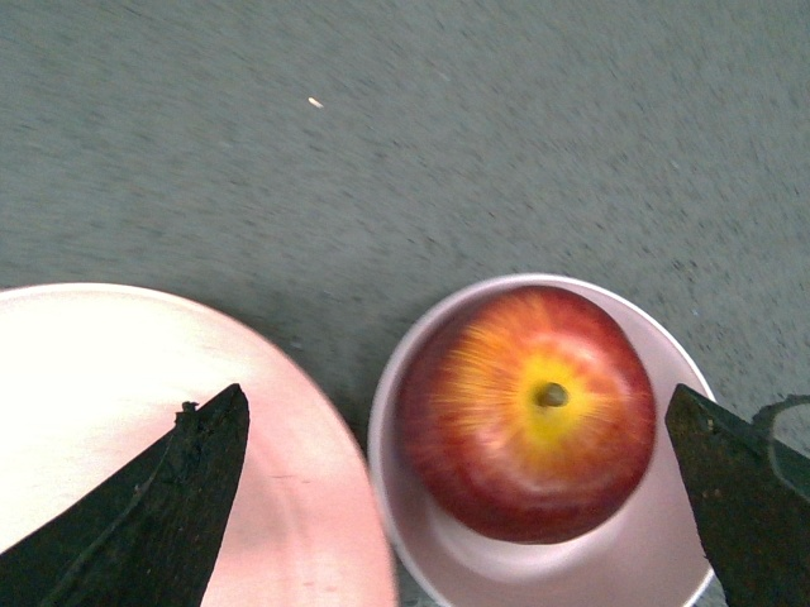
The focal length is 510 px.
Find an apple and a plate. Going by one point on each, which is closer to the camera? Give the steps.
Apple: at (527, 401), depth ≈ 13.7 cm
Plate: at (103, 361), depth ≈ 18.9 cm
Depths: 13.7 < 18.9
Answer: apple
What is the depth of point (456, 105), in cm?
27.1
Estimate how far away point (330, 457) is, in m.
0.174
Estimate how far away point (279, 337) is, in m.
0.210
